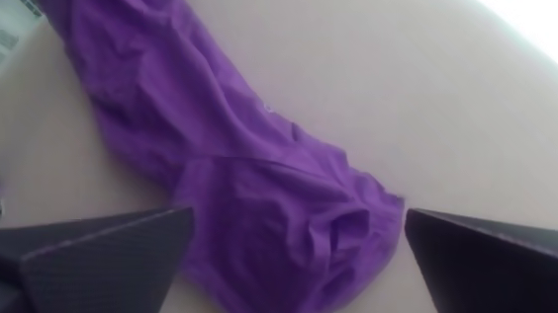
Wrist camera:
The surface at x=387, y=32 and the surface at x=363, y=74: distance in cm? Round it.
6 centimeters
Of the surface at x=66, y=115 and the surface at x=461, y=79, which one is farther from the camera?
the surface at x=66, y=115
If I drew a straight line from the surface at x=273, y=171 to the surface at x=461, y=79, how long would it be in cm? Round it.
20 centimeters
